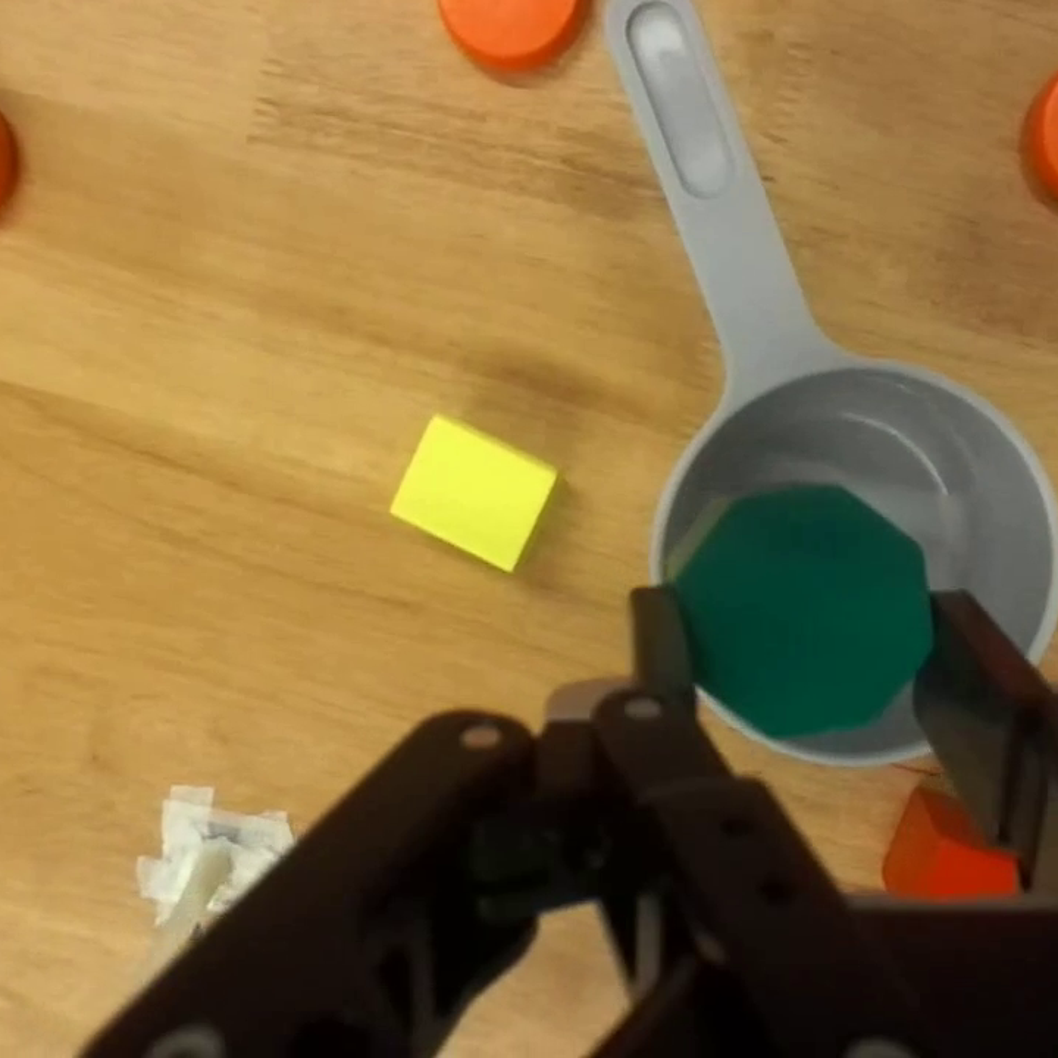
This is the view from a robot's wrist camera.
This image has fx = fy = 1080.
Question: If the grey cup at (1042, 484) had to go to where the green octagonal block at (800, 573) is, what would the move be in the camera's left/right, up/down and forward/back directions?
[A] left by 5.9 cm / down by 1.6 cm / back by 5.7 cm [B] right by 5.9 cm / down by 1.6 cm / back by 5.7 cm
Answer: A

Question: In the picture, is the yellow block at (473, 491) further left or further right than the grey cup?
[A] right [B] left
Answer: B

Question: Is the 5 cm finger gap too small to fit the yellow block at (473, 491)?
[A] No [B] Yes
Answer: A

